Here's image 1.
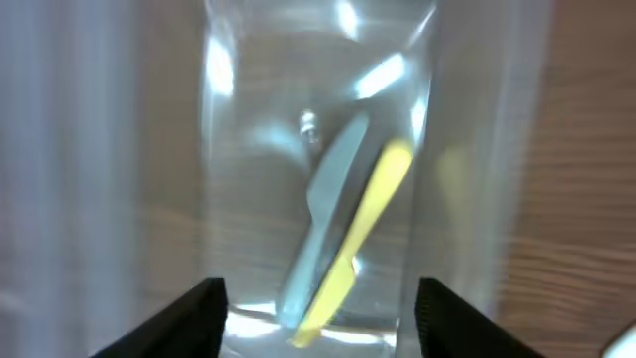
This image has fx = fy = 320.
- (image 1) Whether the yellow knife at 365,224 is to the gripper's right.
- Yes.
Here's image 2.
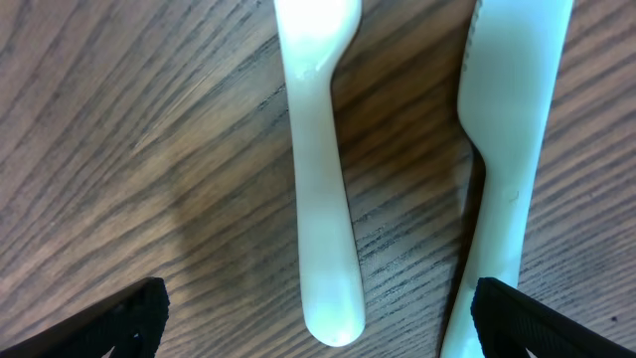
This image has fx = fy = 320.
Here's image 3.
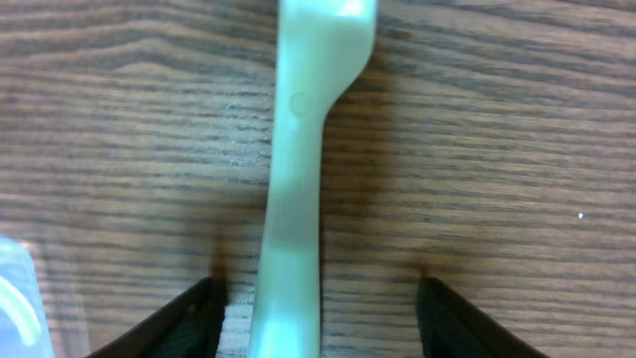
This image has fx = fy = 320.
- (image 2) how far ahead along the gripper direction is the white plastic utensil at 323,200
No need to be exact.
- 0.02 m.
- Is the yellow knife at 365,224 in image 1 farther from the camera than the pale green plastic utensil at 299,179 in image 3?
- Yes.
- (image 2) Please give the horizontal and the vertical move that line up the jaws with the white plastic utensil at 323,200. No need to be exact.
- Right by 0.00 m; up by 0.02 m.
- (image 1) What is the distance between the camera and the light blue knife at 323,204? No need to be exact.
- 0.24 m.
